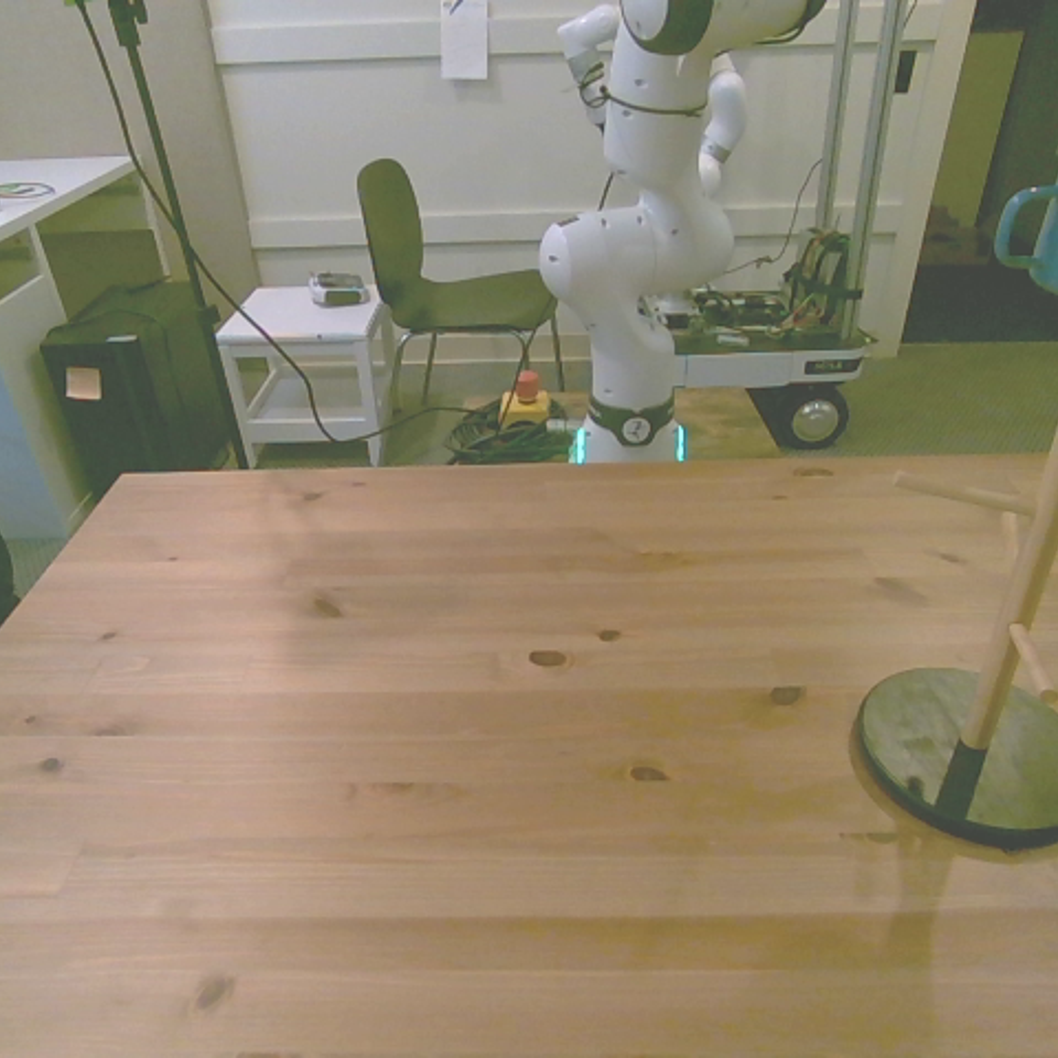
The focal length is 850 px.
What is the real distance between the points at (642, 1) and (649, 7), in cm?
0.9
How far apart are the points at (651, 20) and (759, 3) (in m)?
0.10
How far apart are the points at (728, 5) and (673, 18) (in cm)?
5.4
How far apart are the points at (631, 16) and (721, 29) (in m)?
0.08
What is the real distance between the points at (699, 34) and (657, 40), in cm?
3.8
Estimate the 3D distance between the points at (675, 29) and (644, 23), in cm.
3.1
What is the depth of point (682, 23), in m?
0.76
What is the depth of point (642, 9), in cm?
77.2
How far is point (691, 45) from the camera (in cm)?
79.1
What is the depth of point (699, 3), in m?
0.75
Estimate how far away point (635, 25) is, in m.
0.79
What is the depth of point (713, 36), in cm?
79.1
